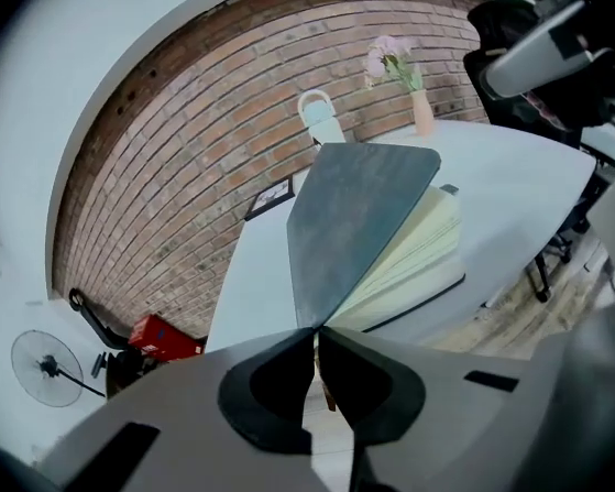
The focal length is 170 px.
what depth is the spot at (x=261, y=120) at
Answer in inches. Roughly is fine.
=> 18 inches or so.
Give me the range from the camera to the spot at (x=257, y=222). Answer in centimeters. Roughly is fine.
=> Depth: 39 centimeters.
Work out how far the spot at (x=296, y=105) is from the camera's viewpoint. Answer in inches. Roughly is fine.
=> Depth: 18 inches.
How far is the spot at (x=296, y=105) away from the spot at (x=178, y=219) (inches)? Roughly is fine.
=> I get 25 inches.
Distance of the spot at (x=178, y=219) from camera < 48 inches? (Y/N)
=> Y
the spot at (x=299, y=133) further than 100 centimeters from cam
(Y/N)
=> N
